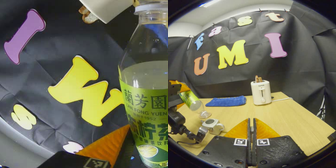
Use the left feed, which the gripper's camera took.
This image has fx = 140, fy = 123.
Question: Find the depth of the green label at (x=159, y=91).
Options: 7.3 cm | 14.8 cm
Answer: 7.3 cm

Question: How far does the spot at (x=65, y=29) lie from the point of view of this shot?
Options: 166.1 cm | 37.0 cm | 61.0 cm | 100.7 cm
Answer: 61.0 cm

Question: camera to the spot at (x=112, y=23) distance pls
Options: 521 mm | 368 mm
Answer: 521 mm

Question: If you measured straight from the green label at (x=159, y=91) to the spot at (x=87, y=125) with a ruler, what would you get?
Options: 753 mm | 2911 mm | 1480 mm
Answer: 753 mm

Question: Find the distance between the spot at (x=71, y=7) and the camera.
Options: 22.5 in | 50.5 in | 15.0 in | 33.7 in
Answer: 22.5 in

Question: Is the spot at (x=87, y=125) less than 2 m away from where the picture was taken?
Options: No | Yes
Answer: Yes

